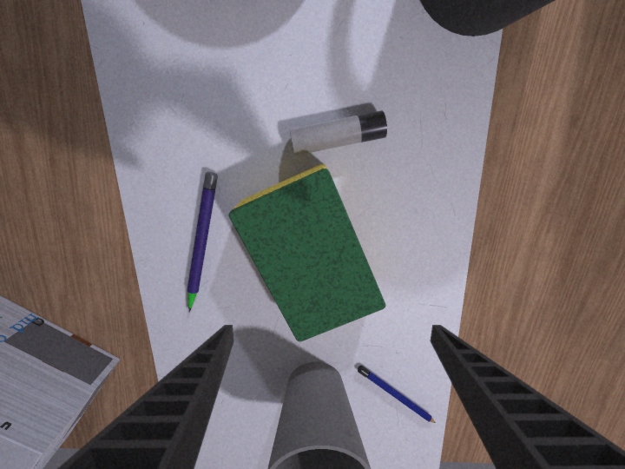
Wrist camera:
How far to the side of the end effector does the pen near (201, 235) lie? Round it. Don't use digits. left by four inches
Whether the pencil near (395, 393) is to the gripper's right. yes
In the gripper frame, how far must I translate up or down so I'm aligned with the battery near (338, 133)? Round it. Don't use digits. up by three inches
